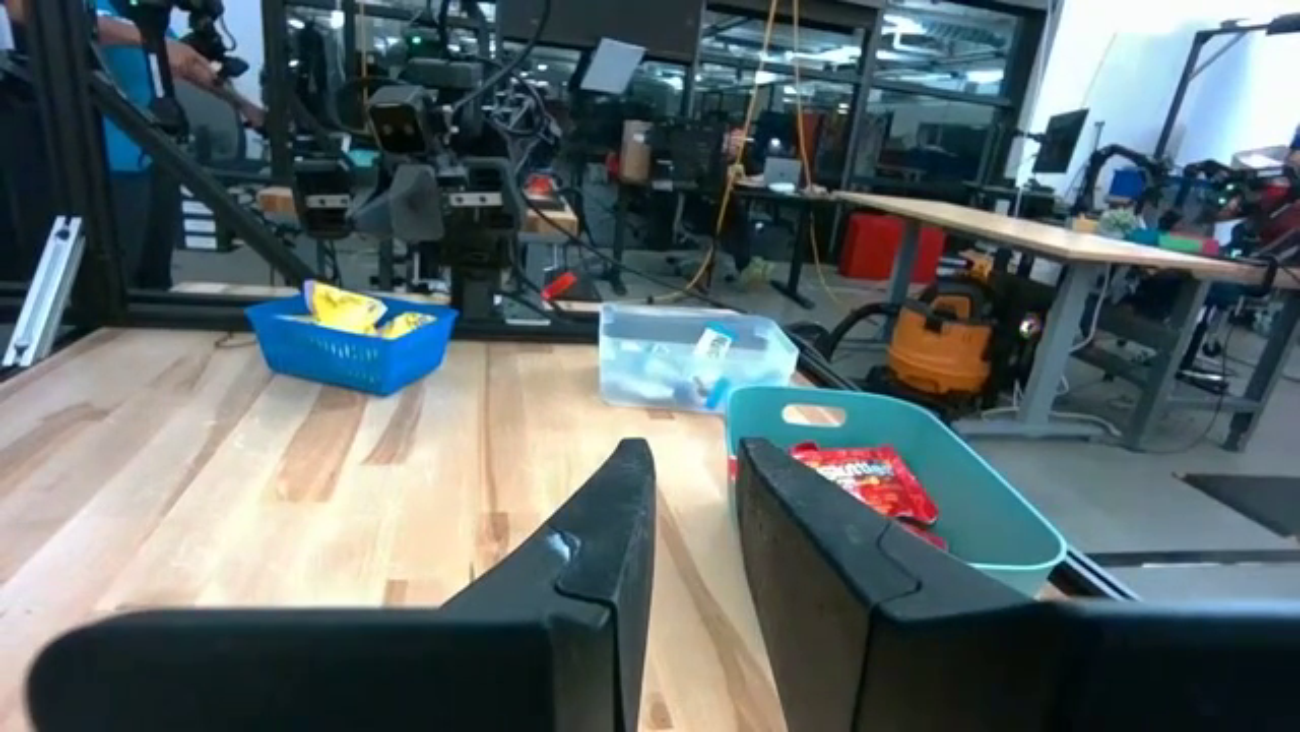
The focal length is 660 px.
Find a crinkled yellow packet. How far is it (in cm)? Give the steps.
Pixel: (346, 312)
Edges: (305, 299), (379, 321)
Apparent span = √((379 − 305)² + (321 − 299)²) = 77 px
Real span ≈ 6.7 cm
Depth = focal length × real span / apparent span = 660 × 6.7 / 77 = 57.4 cm
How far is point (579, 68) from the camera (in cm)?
427.8
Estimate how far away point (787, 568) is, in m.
0.084
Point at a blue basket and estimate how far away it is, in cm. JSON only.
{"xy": [372, 364], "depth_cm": 55.6}
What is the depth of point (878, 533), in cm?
7.4
